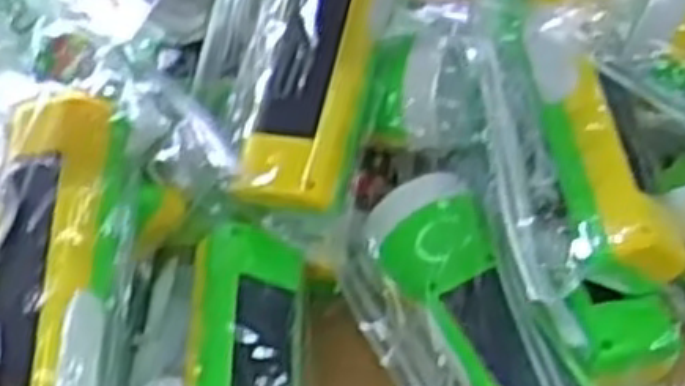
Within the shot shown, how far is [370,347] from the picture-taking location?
459 millimetres

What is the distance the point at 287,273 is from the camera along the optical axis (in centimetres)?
45.7

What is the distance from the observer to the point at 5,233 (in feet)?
1.406

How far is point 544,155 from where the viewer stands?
0.459 m

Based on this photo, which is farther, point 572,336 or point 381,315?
point 381,315

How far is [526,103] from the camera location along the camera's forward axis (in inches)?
18.55

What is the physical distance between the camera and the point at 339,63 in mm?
446

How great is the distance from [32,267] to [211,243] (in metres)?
0.070

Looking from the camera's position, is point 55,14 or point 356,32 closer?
point 356,32

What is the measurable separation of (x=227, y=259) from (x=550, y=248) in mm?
131

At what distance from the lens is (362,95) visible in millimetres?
458

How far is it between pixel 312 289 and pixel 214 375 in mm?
74

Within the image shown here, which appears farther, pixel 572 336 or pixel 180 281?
pixel 180 281

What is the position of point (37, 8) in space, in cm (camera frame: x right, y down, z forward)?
(-13.3, -8.1, 50.6)

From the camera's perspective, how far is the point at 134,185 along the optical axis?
17.41 inches

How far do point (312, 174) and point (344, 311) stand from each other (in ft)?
0.223

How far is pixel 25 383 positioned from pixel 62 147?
89 mm

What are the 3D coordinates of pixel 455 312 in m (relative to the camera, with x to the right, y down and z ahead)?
(0.045, 0.048, 0.438)

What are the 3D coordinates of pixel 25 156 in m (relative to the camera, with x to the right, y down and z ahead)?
(-0.119, -0.014, 0.435)

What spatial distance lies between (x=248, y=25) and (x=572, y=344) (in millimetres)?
193

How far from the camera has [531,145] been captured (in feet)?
1.524
